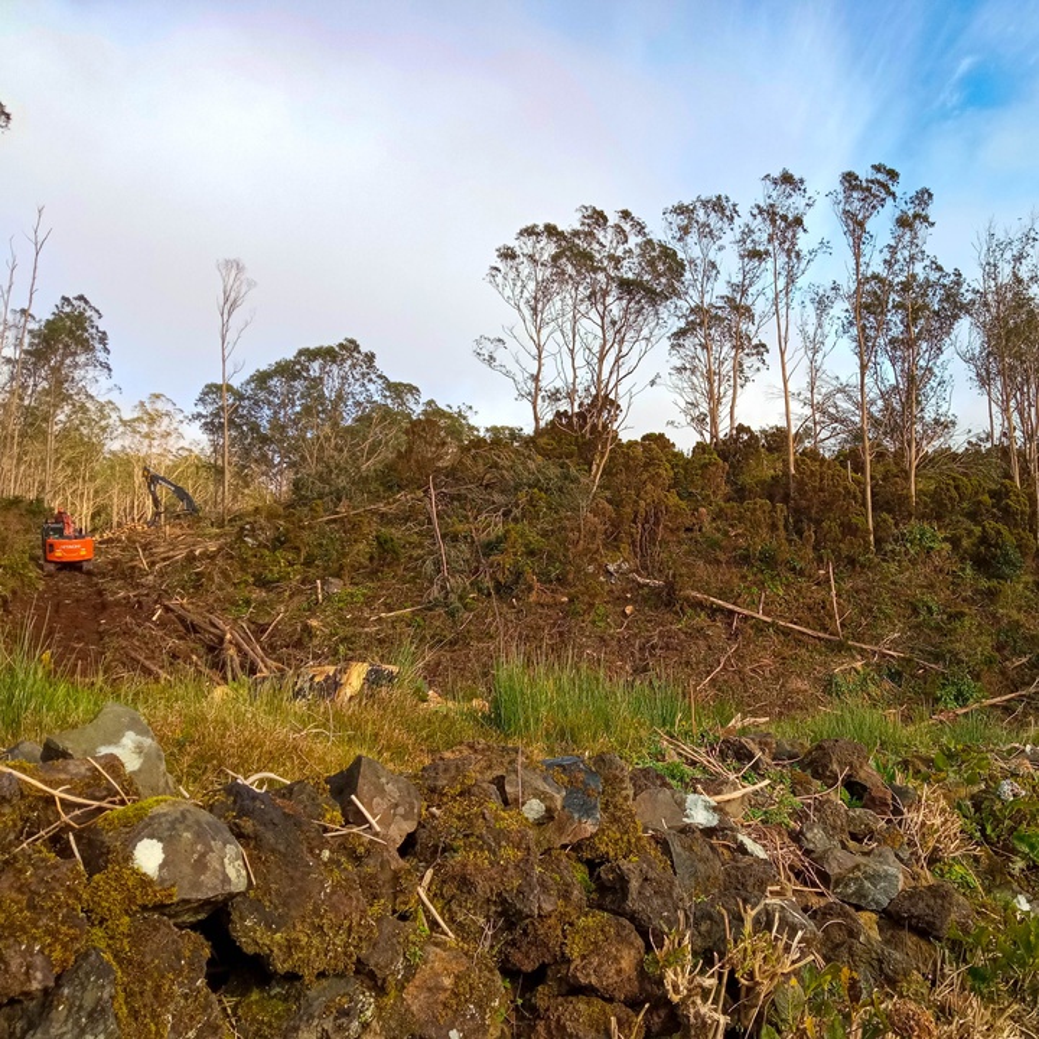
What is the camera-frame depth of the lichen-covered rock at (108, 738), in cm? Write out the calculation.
Opposite edges: (44, 742), (173, 790)
Actual span parallel to the image plane ≈ 40.7 cm
Apparent span = √((173 - 44)² + (790 - 742)²) = 138 px
Focal length ≈ 810 px
Distance from the camera = focal length × actual span / apparent span = 810 × 40.7 / 138 = 238.9 cm
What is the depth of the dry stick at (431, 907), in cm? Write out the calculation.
Opposite edges: (428, 868), (452, 940)
Actual span parallel to the image plane ≈ 22.0 cm
Apparent span = √((452 - 428)² + (940 - 868)²) = 76 px
Distance from the camera = focal length × actual span / apparent span = 810 × 22.0 / 76 = 234.5 cm
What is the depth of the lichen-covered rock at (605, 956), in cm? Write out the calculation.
Opposite edges: (604, 911), (604, 998)
Actual span parallel to the image plane ≈ 25.9 cm
Apparent span = 998 - 911 = 87 px
Distance from the camera = focal length × actual span / apparent span = 810 × 25.9 / 87 = 241.1 cm
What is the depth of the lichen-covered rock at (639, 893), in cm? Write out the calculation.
Opposite edges: (596, 898), (685, 898)
Actual span parallel to the image plane ≈ 28.6 cm
Apparent span = 685 - 596 = 89 px
Distance from the camera = focal length × actual span / apparent span = 810 × 28.6 / 89 = 260.3 cm
